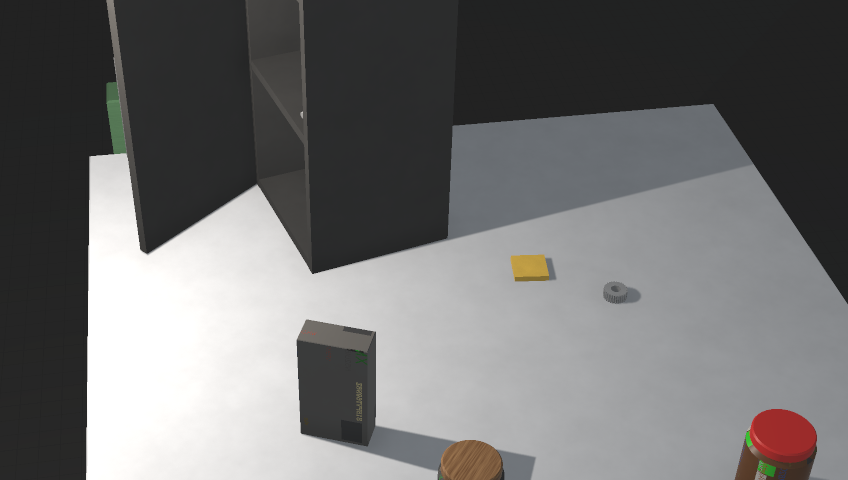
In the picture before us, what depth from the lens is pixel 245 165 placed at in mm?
2054

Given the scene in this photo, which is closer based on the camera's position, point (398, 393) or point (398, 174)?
point (398, 393)

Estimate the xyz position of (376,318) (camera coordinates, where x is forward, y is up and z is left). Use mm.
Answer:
(1854, -109, 66)

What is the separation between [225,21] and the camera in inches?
74.13

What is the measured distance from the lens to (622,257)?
6.483 feet

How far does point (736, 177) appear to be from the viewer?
214.7cm

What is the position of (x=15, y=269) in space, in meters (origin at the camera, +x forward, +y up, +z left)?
(3.268, -0.072, 1.004)

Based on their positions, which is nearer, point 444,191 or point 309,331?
point 309,331

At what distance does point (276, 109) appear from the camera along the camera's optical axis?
202.1cm

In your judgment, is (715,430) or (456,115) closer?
(715,430)

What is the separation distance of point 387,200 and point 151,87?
36.5 centimetres

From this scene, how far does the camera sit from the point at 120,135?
282.8 cm

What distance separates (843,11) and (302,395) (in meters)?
3.338

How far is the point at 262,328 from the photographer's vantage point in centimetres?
183.2

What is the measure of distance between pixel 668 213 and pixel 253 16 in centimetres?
70.2

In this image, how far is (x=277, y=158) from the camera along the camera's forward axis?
2075 millimetres

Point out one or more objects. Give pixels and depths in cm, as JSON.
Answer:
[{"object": "gear", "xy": [615, 292], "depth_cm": 189.0}, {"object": "box", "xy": [337, 382], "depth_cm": 160.6}]

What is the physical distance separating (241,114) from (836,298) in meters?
0.913
